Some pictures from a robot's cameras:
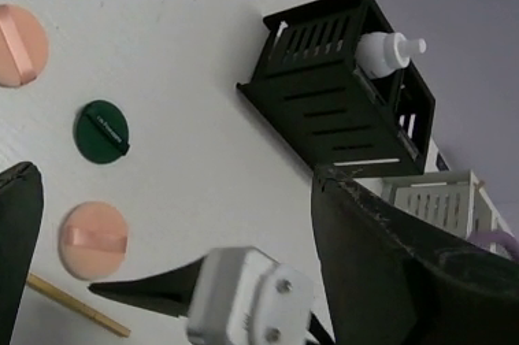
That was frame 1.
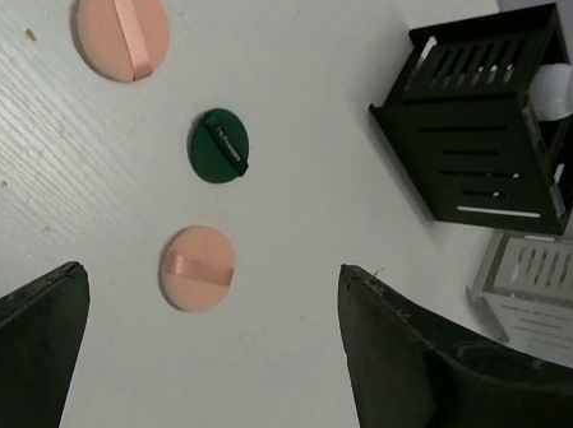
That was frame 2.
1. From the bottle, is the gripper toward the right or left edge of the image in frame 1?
left
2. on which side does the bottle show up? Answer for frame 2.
right
